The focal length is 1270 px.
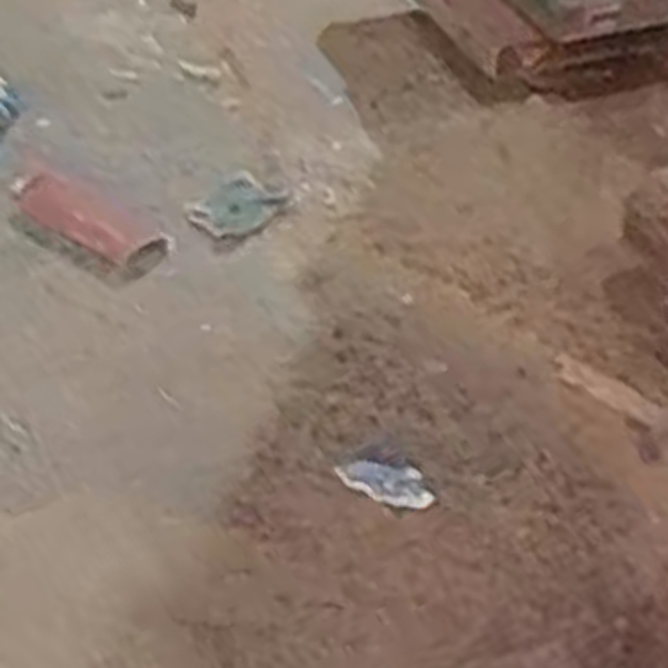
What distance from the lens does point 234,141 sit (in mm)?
1133

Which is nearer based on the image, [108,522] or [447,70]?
[108,522]

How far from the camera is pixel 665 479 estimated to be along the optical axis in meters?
0.92

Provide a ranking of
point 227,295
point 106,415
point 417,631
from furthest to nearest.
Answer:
point 227,295 > point 106,415 > point 417,631

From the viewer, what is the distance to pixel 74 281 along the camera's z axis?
3.204 feet

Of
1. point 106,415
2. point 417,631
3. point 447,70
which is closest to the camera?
point 417,631

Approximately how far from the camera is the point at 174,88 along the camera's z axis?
119.1 centimetres

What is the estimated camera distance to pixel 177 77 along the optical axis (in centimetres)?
120.1

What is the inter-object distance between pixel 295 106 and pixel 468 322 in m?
0.30

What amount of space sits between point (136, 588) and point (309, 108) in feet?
1.78

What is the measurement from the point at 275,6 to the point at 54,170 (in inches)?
13.63

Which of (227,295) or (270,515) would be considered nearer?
(270,515)

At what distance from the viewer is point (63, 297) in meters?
0.96

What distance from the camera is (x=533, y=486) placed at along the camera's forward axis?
896 mm

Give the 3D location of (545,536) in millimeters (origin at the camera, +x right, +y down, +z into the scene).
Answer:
(143, 138, 865)

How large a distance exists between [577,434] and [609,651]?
17.9cm

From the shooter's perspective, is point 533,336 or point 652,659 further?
point 533,336

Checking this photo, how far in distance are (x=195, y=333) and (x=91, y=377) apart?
0.09 m

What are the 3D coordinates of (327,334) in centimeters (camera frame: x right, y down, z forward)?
(-0.5, 0.1, 97.4)

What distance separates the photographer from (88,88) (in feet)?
3.87

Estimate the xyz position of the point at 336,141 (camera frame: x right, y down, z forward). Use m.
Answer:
(0.002, -0.171, 1.139)

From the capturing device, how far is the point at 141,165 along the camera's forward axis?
3.585 ft

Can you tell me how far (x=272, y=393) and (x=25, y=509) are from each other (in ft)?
0.67
